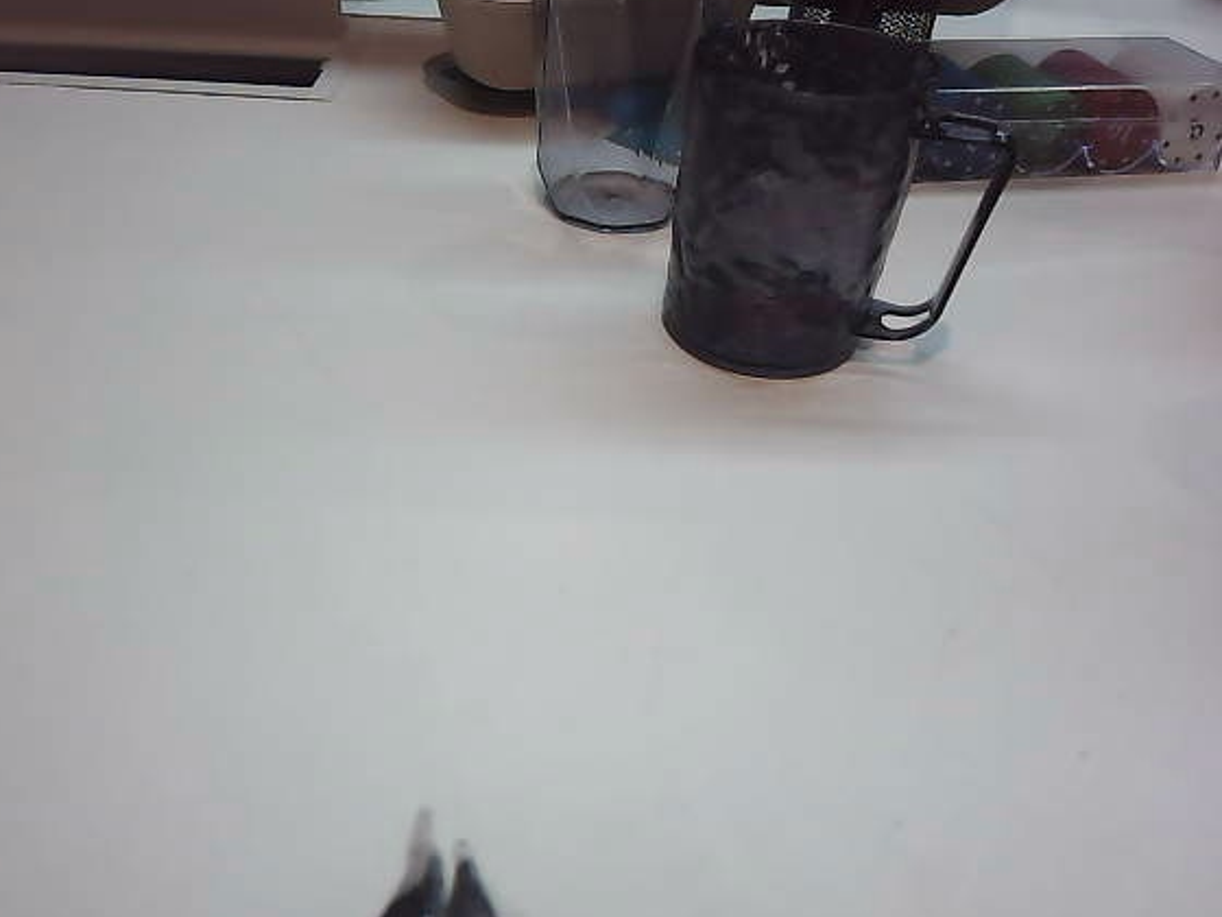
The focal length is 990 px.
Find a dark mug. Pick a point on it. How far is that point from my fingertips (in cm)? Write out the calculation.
Where the fingertips would meet: pixel (443, 872), depth ≈ 9.6 cm
Dark mug: pixel (812, 116), depth ≈ 28.9 cm
Forward = object depth − fingertip depth = 28.9 − 9.6 = 19.3 cm
Right of the fingertips ≈ 8.9 cm
Down from the fingertips ≈ -14.4 cm
Distance = √(forward² + right² + down²) = √(19.3² + 8.9² + (-14.4)²) = 25.7 cm
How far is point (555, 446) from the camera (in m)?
0.315
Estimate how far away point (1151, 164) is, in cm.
49.6
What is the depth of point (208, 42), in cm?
60.7
